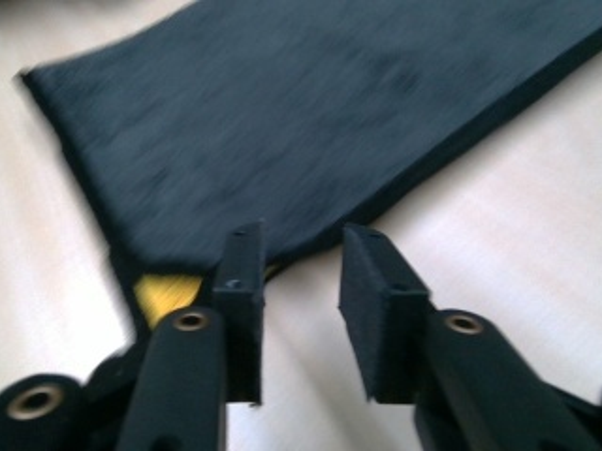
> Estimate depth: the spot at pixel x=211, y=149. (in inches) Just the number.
7
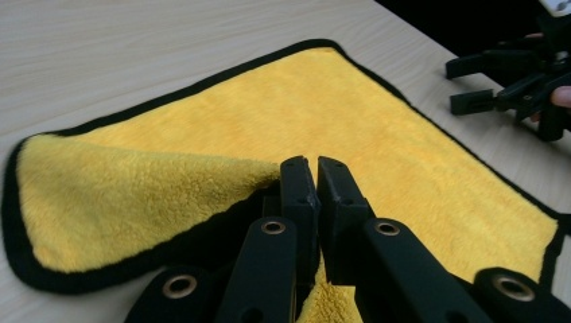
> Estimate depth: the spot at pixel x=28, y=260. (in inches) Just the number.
5
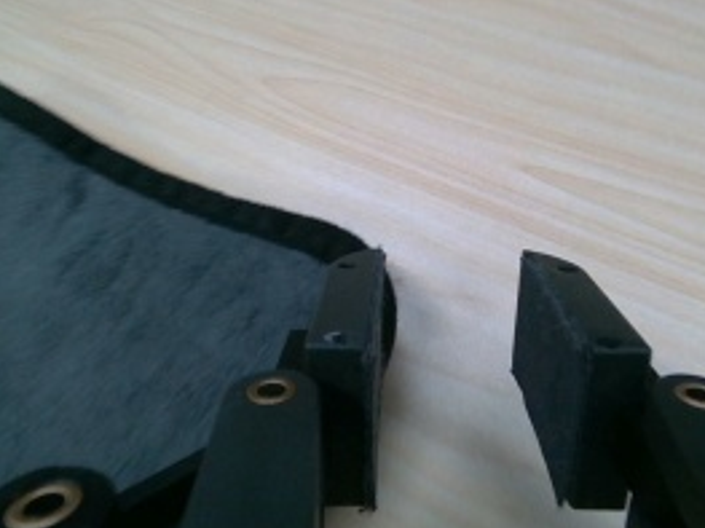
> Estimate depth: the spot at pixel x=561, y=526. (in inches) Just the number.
5
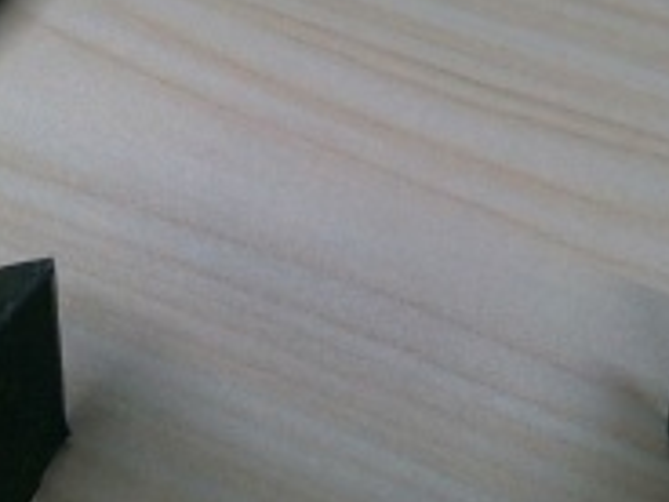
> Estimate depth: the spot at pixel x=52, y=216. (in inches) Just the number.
5
